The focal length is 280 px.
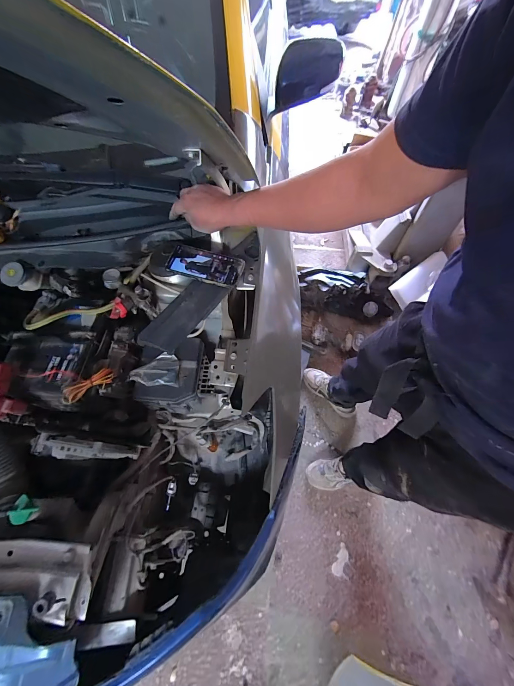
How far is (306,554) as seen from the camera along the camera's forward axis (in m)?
1.115

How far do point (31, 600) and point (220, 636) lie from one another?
2.704 feet

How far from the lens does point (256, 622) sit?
104.1cm

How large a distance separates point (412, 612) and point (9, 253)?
158.4cm

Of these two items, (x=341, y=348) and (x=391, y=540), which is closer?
(x=391, y=540)

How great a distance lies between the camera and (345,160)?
367 mm

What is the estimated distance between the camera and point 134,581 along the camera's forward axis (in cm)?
65.7

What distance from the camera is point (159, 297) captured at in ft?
2.072

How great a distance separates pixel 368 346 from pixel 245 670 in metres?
1.098

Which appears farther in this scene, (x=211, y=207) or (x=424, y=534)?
(x=424, y=534)

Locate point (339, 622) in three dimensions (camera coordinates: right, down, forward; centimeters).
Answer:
(26.7, 91.2, 103.5)

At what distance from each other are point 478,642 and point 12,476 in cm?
145.3

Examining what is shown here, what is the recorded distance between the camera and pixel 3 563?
1.611 feet

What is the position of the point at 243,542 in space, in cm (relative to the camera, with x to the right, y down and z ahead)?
(-5.0, 63.9, 98.3)

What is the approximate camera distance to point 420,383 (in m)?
0.403

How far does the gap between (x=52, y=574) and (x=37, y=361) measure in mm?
413

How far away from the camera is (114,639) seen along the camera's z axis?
0.609 m

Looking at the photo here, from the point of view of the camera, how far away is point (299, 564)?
3.609 ft

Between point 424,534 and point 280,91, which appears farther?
point 424,534

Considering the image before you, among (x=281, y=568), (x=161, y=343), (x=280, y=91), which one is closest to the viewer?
(x=161, y=343)

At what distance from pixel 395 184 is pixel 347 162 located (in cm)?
8.5

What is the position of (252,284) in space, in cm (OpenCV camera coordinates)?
(-1.2, -13.7, 61.7)

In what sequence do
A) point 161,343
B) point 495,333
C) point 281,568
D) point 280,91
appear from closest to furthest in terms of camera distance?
point 495,333, point 161,343, point 280,91, point 281,568
